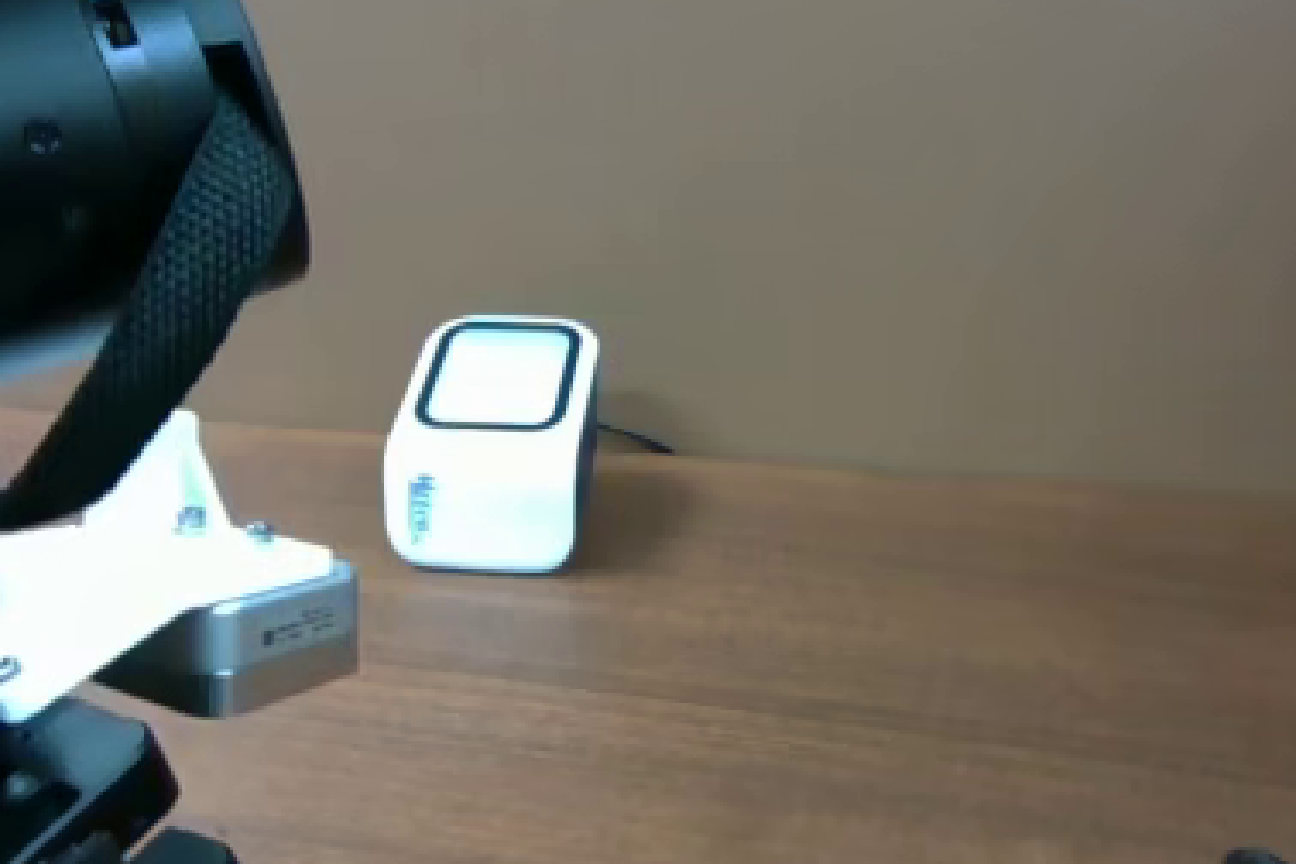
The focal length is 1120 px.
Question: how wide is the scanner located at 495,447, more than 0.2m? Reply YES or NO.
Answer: NO

